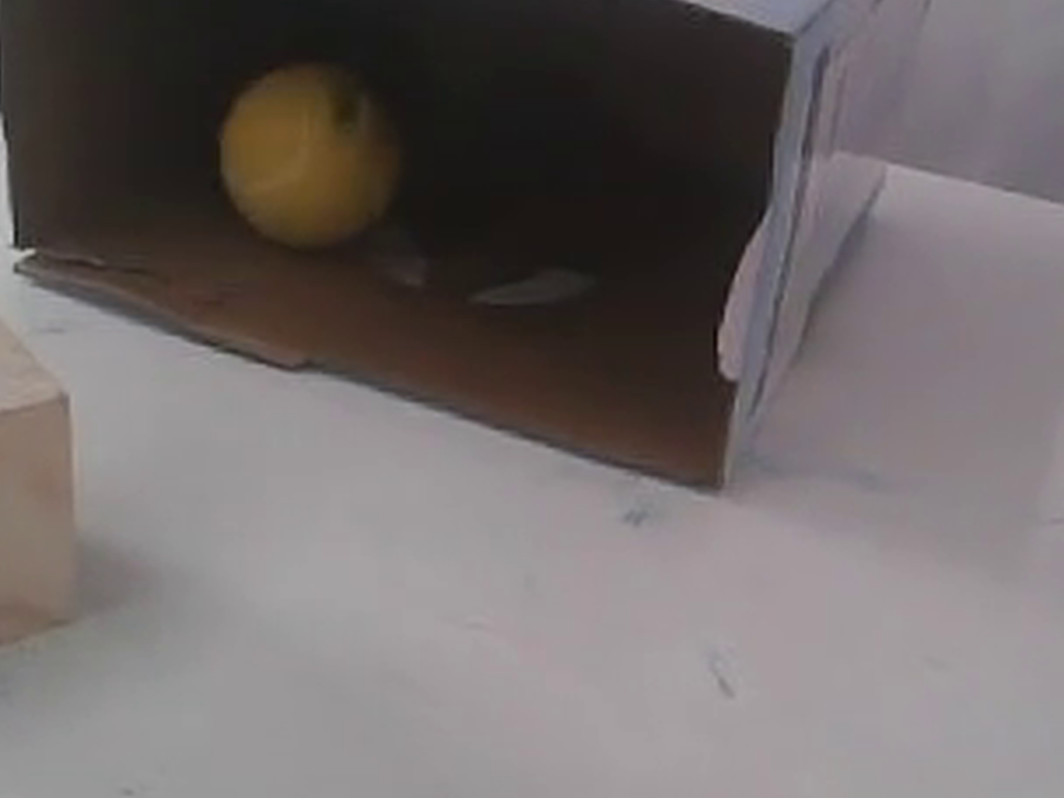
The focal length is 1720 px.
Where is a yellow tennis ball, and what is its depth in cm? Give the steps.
Location: (306, 148)
Opposite edges: (267, 75), (349, 238)
Size in the image = √((349 − 267)² + (238 − 75)²) = 182 px
Actual size ≈ 5.6 cm
Depth = focal length × actual size ÷ size in the image = 1720 × 5.6 ÷ 182 = 52.9 cm
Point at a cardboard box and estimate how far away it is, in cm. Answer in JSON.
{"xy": [635, 12], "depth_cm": 43.8}
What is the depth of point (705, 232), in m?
0.617
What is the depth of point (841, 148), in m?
0.522
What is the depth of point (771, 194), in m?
0.430
